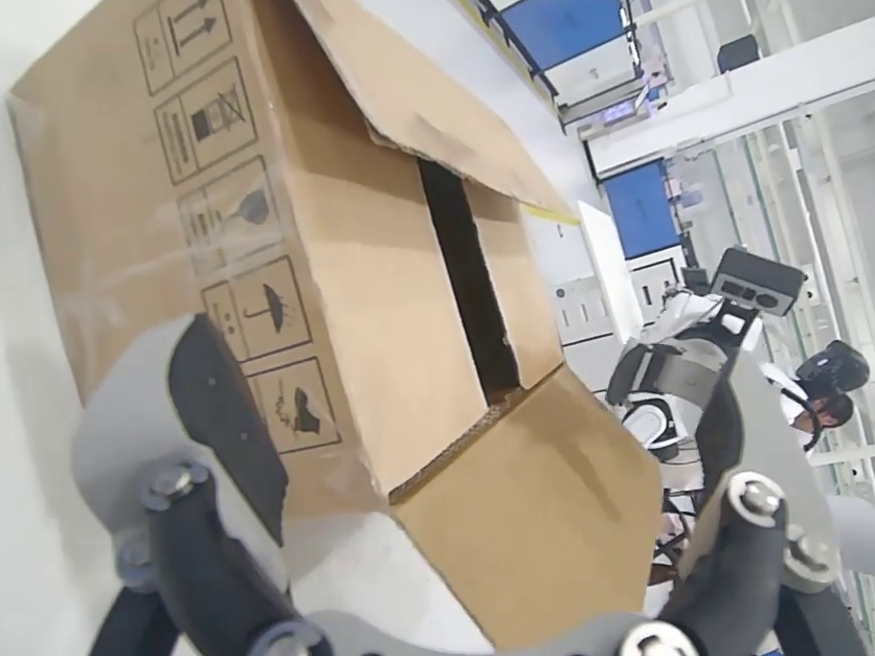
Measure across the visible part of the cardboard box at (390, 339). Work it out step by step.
Physical size ≈ 42.8 cm
Edges: (45, 55), (650, 553)
Size in the image = √((650 - 45)² + (553 - 55)²) = 784 px
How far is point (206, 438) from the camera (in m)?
0.086
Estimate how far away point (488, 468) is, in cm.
24.4
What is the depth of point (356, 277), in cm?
20.3
